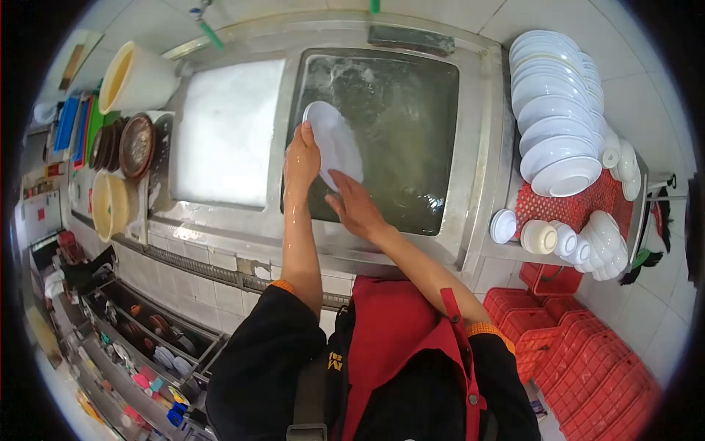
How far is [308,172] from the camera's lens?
0.355 m

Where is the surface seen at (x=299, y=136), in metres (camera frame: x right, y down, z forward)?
(-0.104, -0.165, 0.368)

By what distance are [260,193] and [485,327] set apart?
2.064ft

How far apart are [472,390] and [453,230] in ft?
1.324

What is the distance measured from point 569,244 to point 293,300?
682 millimetres

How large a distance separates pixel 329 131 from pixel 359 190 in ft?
0.582

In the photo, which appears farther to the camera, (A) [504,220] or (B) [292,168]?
(A) [504,220]

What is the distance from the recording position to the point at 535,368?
0.916 meters

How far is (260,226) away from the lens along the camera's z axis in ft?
1.906

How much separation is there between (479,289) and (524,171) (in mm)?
1339

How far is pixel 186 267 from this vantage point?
1.671 m

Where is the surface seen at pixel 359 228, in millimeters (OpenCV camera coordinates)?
(2, -1, 434)

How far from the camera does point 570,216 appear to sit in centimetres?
48.8

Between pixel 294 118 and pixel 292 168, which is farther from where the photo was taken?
pixel 294 118

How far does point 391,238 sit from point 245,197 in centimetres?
45.1

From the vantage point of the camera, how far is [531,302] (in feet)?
3.929

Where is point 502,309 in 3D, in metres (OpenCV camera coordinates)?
(0.966, 0.535, 1.211)

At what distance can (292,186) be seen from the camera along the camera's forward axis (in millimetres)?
354

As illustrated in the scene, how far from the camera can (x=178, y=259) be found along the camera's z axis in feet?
5.490

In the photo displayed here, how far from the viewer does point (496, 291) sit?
141.5 cm
